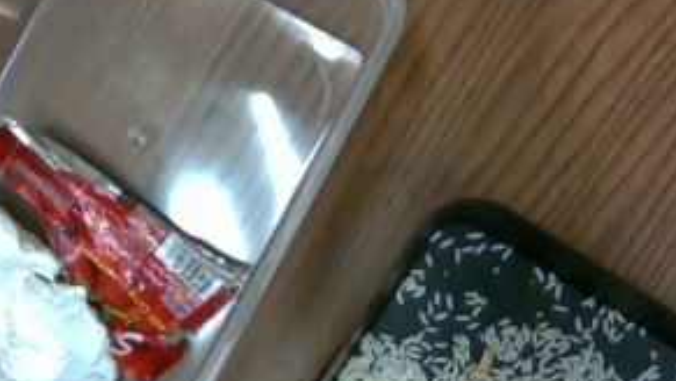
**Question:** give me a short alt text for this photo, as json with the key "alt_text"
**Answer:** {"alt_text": "a clear plastic container with a red wrapper and something white and crumpled, beside a black tray of rice-like grains on a wooden surface"}

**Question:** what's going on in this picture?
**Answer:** a clear bin holding a shiny red wrapper and a crumpled white item sits on a wood-grain surface next to a black tray scattered with pale grains.

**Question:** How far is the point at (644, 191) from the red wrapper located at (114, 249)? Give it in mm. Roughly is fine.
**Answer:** around 227 millimetres

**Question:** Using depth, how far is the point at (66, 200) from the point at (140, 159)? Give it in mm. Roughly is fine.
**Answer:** around 43 millimetres

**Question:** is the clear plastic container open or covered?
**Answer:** open, no lid on

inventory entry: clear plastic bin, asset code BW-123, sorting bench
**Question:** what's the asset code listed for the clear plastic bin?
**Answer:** the asset code for the clear plastic bin is BW-123.

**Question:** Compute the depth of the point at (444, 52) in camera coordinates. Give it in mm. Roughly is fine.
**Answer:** around 345 millimetres

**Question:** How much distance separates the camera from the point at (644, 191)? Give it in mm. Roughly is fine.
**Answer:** around 341 millimetres

